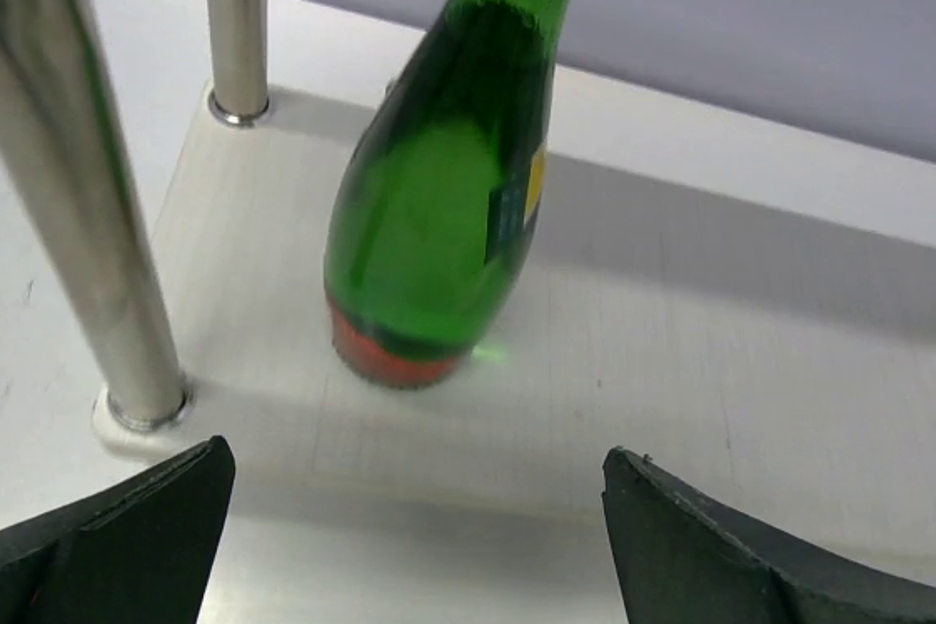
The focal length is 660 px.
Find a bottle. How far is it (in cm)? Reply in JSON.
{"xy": [437, 202], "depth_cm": 18.2}
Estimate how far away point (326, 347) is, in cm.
27.0
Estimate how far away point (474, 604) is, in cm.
30.4
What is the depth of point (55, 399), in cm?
29.9
